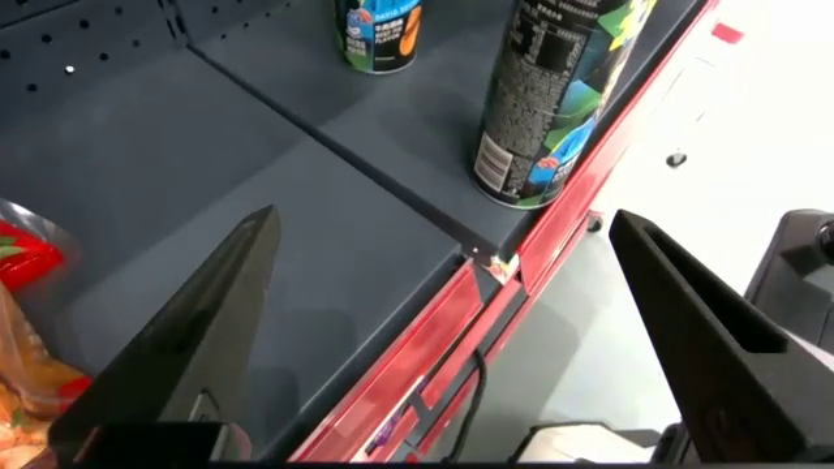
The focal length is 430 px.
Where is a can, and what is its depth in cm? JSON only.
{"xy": [568, 38], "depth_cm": 19.6}
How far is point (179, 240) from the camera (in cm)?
25.4
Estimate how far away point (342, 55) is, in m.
0.36
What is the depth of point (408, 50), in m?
0.34
